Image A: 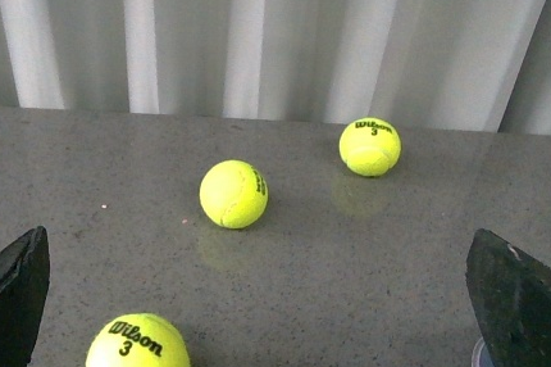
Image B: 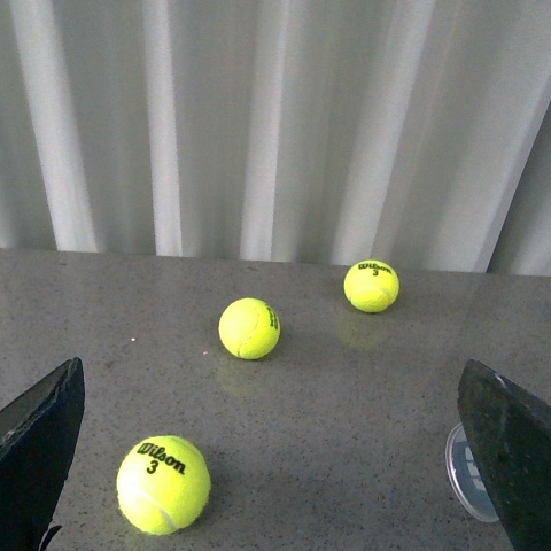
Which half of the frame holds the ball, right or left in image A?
left
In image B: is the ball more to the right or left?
left
